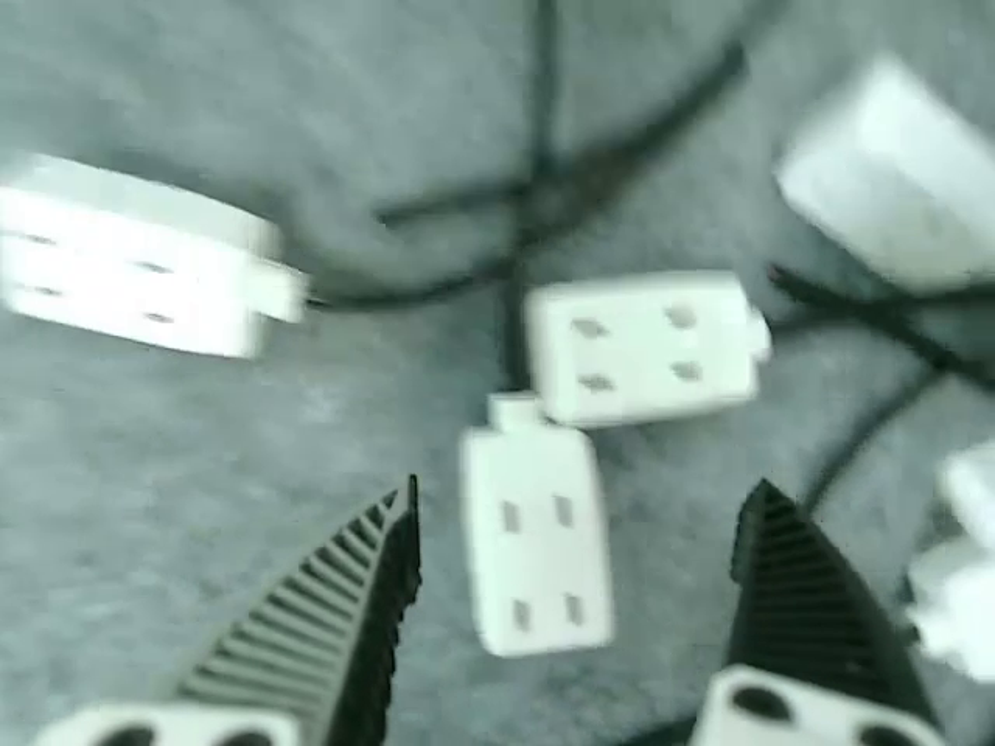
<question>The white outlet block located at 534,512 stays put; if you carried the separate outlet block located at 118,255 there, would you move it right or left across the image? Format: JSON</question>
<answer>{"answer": "right"}</answer>
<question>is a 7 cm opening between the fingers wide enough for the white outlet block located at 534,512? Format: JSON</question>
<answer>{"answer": true}</answer>
